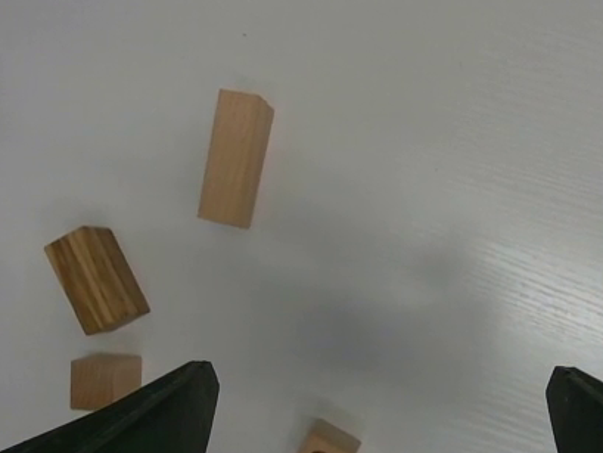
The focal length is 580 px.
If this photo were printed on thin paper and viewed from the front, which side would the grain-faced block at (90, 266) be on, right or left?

Left.

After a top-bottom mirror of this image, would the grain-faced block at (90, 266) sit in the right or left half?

Left.

